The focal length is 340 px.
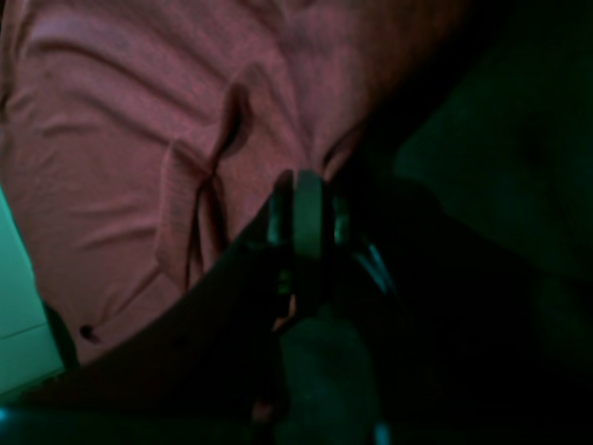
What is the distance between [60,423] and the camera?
0.130 feet

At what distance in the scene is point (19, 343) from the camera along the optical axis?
67.8cm

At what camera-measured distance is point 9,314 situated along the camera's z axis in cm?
68.8

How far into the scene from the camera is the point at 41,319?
27.84 inches

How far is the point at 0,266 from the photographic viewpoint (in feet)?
2.337

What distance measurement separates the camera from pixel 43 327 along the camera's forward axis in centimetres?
70.4

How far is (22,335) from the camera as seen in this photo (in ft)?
2.243

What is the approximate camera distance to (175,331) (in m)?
0.060

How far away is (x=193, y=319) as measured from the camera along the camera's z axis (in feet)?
0.207
